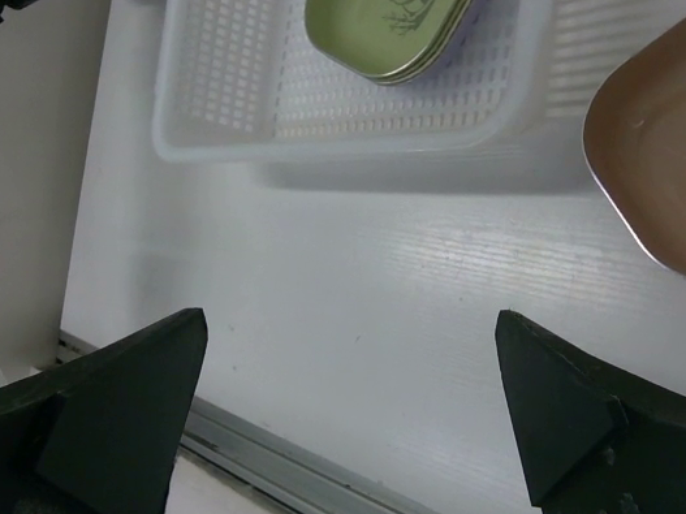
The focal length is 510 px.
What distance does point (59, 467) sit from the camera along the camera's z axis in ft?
0.268

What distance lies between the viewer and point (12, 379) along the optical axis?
0.800 meters

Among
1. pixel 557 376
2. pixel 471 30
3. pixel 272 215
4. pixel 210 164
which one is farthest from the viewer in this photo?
pixel 210 164

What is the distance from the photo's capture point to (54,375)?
96 mm

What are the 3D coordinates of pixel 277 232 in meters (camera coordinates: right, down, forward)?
(-0.063, -0.024, 0.501)

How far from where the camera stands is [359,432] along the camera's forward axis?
0.419 m

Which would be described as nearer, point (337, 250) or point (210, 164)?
point (337, 250)

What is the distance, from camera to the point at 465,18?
0.385m

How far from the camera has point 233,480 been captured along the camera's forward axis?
50.8 centimetres

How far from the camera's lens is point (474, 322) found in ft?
1.194

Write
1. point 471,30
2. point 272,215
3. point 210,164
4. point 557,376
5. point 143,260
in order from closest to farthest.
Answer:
point 557,376 < point 471,30 < point 272,215 < point 210,164 < point 143,260

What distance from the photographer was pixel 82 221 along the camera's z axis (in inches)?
30.34

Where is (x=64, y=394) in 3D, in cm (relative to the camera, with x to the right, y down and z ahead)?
(-4.5, 2.2, 8.5)

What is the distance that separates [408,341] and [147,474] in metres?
0.300

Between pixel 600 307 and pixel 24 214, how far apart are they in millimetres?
801

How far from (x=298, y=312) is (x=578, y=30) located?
0.318 m

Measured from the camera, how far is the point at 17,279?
0.788m

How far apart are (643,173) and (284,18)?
379mm

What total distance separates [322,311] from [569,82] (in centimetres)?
26.7

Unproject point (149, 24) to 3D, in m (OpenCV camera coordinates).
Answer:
(-0.263, -0.317, 0.701)

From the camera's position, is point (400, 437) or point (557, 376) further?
point (400, 437)

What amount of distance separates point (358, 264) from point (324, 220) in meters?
0.057

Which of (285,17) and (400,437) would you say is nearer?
(400,437)
